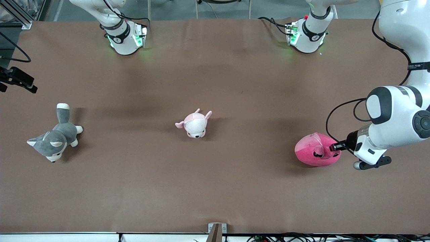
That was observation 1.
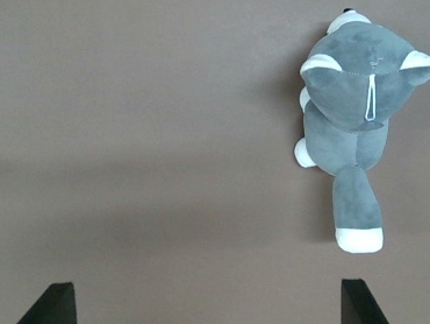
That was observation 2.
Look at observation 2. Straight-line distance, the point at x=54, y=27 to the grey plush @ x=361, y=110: 40.4 cm.
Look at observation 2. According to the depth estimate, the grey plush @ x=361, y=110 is 45.3 cm from the camera.
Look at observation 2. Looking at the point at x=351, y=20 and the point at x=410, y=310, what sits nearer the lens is the point at x=351, y=20.
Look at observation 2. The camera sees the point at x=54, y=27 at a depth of 58.7 cm.
